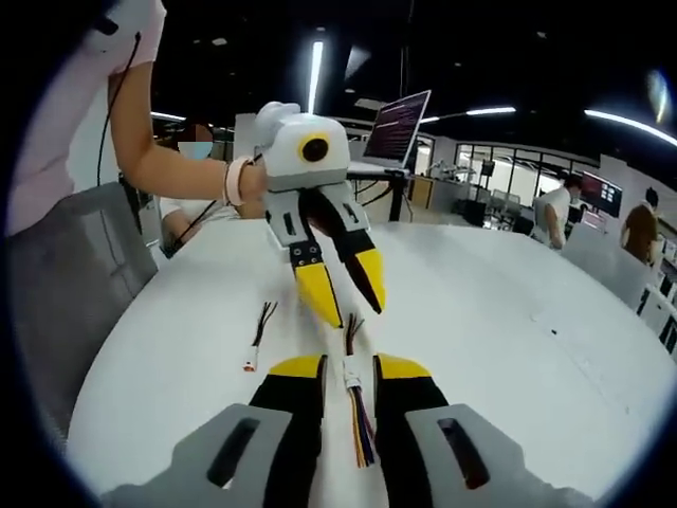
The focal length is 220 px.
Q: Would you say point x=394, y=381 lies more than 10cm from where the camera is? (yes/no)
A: No.
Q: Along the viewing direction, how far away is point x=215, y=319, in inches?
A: ~8.3in.
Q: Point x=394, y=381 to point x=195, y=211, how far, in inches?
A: ~36.3in.
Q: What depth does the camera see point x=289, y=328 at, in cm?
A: ~21.8cm.
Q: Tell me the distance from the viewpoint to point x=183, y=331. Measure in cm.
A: ~18.2cm.
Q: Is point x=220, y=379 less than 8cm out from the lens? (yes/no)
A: No.
